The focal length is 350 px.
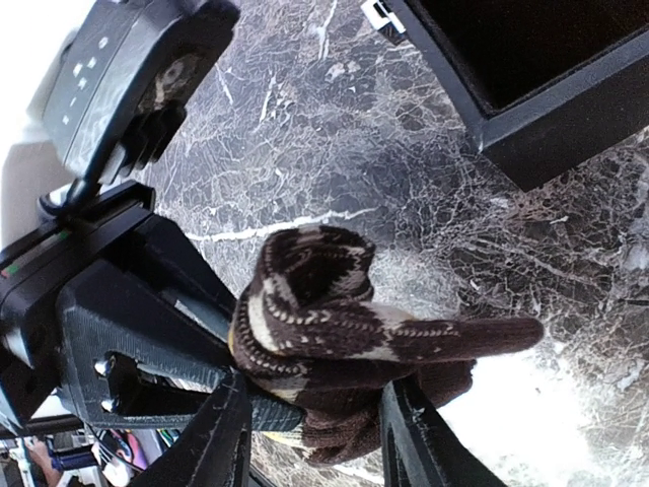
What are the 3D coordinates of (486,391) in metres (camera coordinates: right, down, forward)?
(0.082, 0.072, 0.142)

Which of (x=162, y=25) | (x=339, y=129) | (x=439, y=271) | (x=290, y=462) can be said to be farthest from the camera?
(x=290, y=462)

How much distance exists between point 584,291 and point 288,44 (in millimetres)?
259

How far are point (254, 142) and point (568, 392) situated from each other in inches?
10.55

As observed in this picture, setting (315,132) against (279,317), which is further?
(315,132)

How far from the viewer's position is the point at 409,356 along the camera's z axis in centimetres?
6.6

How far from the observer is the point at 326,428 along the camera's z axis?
0.103 m

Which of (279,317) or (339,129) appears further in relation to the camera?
(339,129)

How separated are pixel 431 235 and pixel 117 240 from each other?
139mm

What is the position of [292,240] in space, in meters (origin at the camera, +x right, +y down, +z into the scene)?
(-0.006, 0.000, 0.085)

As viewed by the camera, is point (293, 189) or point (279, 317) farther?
point (293, 189)

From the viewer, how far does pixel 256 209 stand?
0.265 m

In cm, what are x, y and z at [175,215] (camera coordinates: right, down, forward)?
(-15.7, -3.0, 37.0)

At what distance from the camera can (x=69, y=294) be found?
0.072 meters

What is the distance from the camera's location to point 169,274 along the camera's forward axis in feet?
0.346

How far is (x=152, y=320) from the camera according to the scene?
86 mm

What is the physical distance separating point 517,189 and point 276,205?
16.3cm

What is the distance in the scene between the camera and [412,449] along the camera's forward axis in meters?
0.063

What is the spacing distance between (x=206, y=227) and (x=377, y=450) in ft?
0.794

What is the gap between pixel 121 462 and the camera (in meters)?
0.499

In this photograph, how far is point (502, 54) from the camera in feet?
0.438

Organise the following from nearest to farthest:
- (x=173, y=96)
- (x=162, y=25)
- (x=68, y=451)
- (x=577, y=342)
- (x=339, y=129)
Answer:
(x=162, y=25)
(x=173, y=96)
(x=577, y=342)
(x=339, y=129)
(x=68, y=451)
